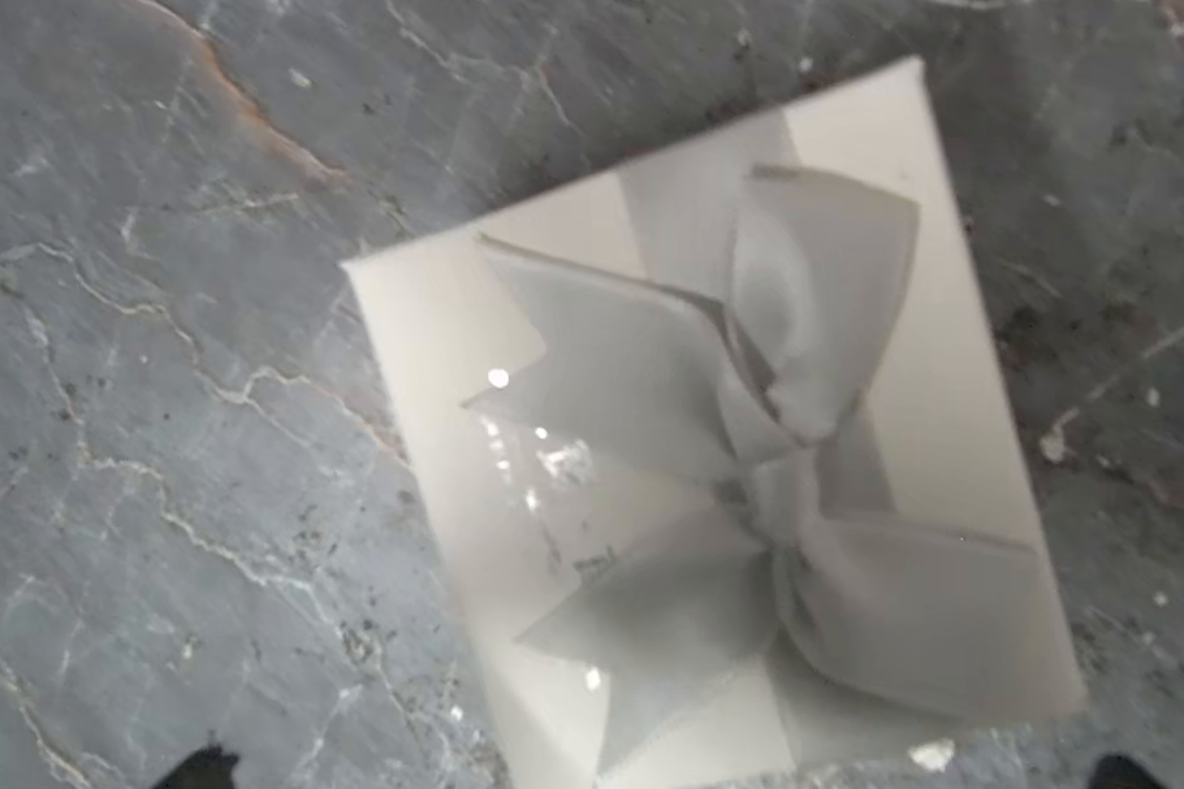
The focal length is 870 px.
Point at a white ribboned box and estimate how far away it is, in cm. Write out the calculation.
Location: (808, 506)
Endpoints: (632, 161), (791, 767)
Size in the image = √((791 − 632)² + (767 − 161)²) = 627 px
Actual size ≈ 7.0 cm
Distance = focal length × actual size / size in the image = 870 × 7.0 / 627 = 9.7 cm
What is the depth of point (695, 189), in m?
0.101
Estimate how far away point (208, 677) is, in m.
0.160
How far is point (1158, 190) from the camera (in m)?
0.124
